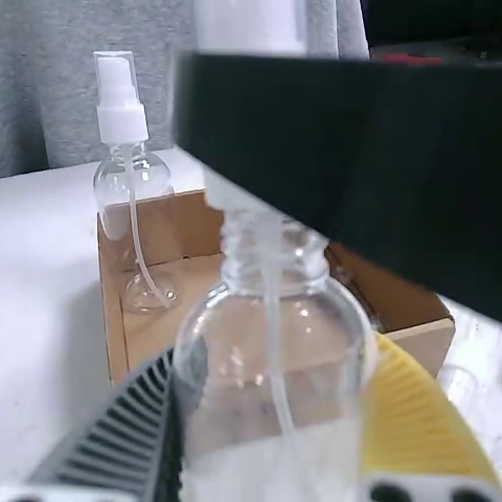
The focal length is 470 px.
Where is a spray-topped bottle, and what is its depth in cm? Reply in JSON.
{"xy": [133, 175], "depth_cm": 27.0}
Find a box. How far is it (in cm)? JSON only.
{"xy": [179, 227], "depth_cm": 33.4}
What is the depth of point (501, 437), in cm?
23.1
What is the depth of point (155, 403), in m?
0.093
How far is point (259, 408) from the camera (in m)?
0.090
